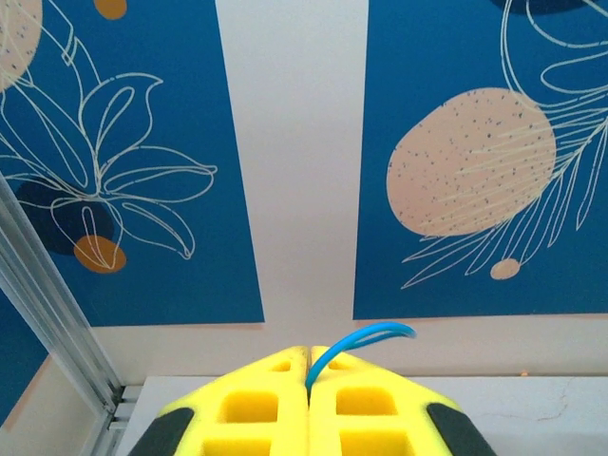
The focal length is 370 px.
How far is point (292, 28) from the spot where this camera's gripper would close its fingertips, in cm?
29.2

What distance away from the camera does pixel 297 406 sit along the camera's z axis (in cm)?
6.4

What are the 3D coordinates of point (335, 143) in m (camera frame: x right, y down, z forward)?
(0.031, -0.082, 0.367)

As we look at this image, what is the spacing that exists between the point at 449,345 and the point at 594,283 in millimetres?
203

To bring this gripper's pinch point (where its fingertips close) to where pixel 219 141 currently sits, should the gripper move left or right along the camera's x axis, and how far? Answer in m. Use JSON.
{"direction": "left", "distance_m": 0.084}

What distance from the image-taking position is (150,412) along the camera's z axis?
0.556 m

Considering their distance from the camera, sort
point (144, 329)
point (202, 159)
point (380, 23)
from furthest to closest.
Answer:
point (144, 329), point (202, 159), point (380, 23)

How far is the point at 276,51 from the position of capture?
1.040 ft

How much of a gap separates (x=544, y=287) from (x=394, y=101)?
0.333 m

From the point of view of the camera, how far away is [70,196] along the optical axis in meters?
0.401

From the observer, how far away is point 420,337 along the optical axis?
0.543 metres

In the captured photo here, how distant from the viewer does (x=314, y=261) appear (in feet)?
1.503

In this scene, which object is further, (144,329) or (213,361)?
(213,361)

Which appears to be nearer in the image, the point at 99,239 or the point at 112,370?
the point at 99,239

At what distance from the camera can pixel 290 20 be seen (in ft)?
0.994

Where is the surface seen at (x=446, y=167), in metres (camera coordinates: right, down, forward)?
(0.146, -0.061, 0.382)

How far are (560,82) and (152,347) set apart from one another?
1.964ft

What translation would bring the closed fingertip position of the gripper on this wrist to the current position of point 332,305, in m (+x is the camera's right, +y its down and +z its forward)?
(0.035, 0.070, 0.410)

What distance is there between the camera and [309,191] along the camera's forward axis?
0.399 metres

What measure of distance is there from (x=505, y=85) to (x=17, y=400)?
630mm

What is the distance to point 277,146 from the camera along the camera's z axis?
369mm

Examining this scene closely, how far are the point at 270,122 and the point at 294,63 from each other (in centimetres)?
5.8

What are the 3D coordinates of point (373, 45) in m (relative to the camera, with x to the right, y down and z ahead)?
(0.058, -0.154, 0.313)

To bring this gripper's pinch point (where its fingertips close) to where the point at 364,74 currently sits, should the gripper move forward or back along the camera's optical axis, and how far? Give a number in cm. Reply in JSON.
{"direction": "forward", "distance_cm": 23.4}

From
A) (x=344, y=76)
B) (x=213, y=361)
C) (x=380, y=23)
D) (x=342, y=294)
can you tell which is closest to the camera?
(x=380, y=23)

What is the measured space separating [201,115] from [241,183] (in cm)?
8.0

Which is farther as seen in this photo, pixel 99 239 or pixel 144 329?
pixel 144 329
